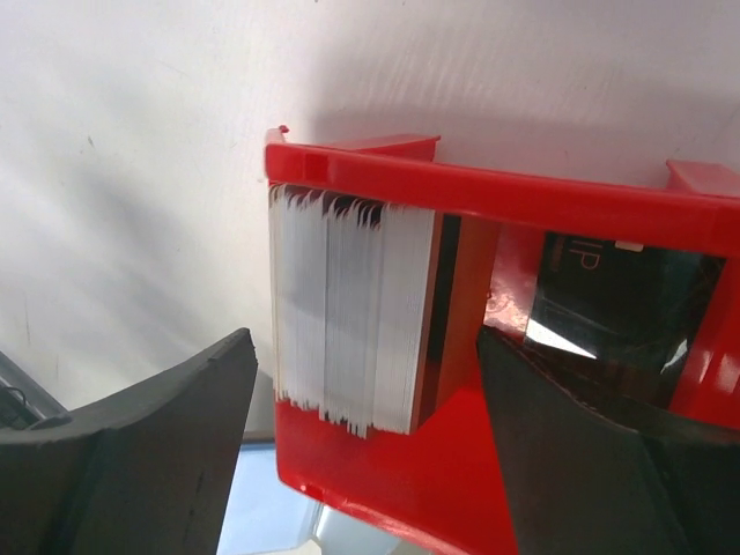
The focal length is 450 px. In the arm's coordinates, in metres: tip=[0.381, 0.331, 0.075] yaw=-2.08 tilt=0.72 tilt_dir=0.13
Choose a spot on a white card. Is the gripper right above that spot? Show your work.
White card: at (348, 313)
Where the gripper would land: (372, 331)
Offset right in the image ≈ -0.010 m
Offset up in the image ≈ 0.005 m
Image right, in the arm's axes = (cos(yaw), sin(yaw)) = (cos(-2.08), sin(-2.08)) = (-0.487, -0.873)
Image up, in the arm's axes = (-sin(yaw), cos(yaw)) = (0.873, -0.487)
Move = offset right · image right + offset up · image up = -0.010 · (-0.487, -0.873) + 0.005 · (0.873, -0.487) = (0.009, 0.006) m
New position = tip + move = (0.381, 0.331) + (0.009, 0.006) = (0.390, 0.337) m
Length of the move = √(0.009² + 0.006²) = 0.011 m
Lined up (within 0.02 m)? 0.011 < 0.02, so yes
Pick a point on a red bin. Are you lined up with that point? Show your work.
Red bin: at (520, 191)
Where the gripper would land: (372, 331)
Offset right in the image ≈ 0.049 m
Offset up in the image ≈ 0.052 m
Image right, in the arm's axes = (cos(yaw), sin(yaw)) = (cos(-2.08), sin(-2.08)) = (-0.487, -0.873)
Image up, in the arm's axes = (-sin(yaw), cos(yaw)) = (0.873, -0.487)
Move = offset right · image right + offset up · image up = 0.049 · (-0.487, -0.873) + 0.052 · (0.873, -0.487) = (0.022, -0.068) m
New position = tip + move = (0.381, 0.331) + (0.022, -0.068) = (0.403, 0.263) m
Length of the move = √(0.022² + (-0.068)²) = 0.071 m
Lined up (within 0.02 m)? 0.071 ≥ 0.02, so no
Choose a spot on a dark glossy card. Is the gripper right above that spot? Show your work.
Dark glossy card: at (613, 301)
Where the gripper would land: (372, 331)
Offset right in the image ≈ 0.070 m
Offset up in the image ≈ 0.012 m
Image right, in the arm's axes = (cos(yaw), sin(yaw)) = (cos(-2.08), sin(-2.08)) = (-0.487, -0.873)
Image up, in the arm's axes = (-sin(yaw), cos(yaw)) = (0.873, -0.487)
Move = offset right · image right + offset up · image up = 0.070 · (-0.487, -0.873) + 0.012 · (0.873, -0.487) = (-0.024, -0.067) m
New position = tip + move = (0.381, 0.331) + (-0.024, -0.067) = (0.357, 0.264) m
Length of the move = √((-0.024)² + (-0.067)²) = 0.071 m
Lined up (within 0.02 m)? 0.071 ≥ 0.02, so no
